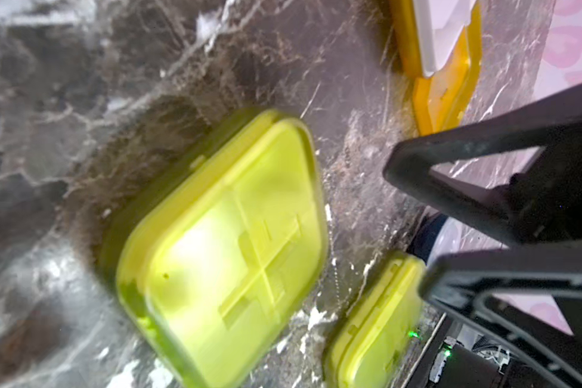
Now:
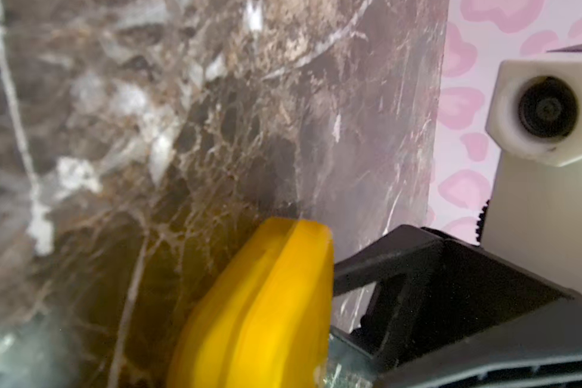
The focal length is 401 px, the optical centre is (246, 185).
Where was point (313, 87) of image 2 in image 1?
out of view
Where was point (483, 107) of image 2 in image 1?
out of view
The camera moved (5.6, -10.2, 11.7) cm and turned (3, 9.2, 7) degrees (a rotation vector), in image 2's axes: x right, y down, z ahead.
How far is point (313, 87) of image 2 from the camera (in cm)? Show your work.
Match in image 1: out of view, so can't triangulate
Estimated depth ≈ 13.8 cm
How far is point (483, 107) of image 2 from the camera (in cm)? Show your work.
Match in image 1: out of view, so can't triangulate
Estimated depth ≈ 47.6 cm
